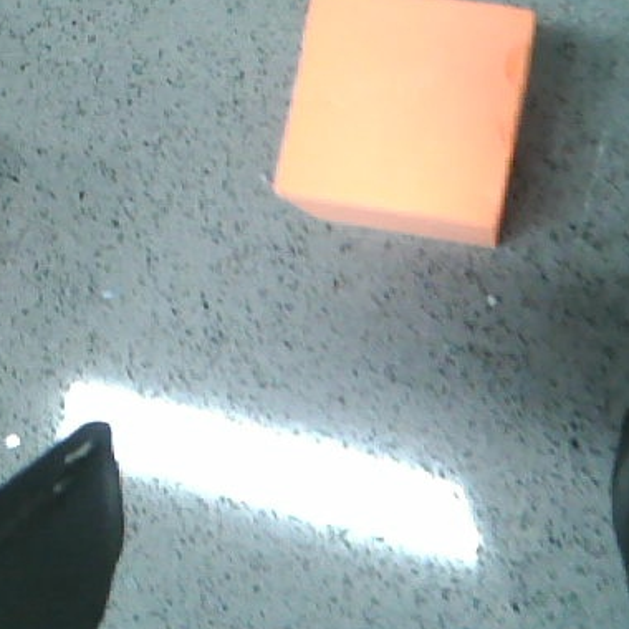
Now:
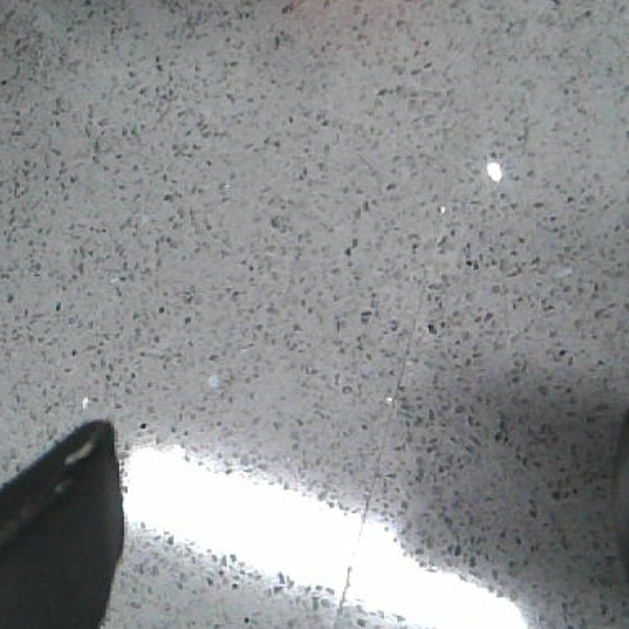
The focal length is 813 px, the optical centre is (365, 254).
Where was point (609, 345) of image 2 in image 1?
out of view
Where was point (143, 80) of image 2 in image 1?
[188, 319]
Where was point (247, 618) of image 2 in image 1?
out of view
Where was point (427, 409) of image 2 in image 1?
out of view
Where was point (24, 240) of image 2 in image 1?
hidden
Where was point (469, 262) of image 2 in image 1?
[553, 544]
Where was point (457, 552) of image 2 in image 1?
out of view
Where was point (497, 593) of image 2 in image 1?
out of view
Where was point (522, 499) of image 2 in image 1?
out of view
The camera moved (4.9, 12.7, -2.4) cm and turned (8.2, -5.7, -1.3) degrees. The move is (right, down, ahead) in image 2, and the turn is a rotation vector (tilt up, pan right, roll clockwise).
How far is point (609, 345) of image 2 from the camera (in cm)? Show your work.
Match in image 1: out of view, so can't triangulate
Depth ≈ 24.7 cm
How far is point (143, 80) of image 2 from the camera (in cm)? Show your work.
Match in image 1: (188, 319)
Lens distortion: small
Without the rotation = (188, 319) rotated by (-8.2, 5.7, 1.3) degrees = (266, 433)
Disparity in y = 433 - 80 = 353 px
Pixels from centre = 433 - 254 = 179 px
Depth = (focal length · move down - pixels from centre · move ahead) / disparity = (813 · 12.7 - 179 · (-2.4)) / 353 = (10325.1 - (-429.6)) / 353 = 10754.7 / 353 = 30.5 cm
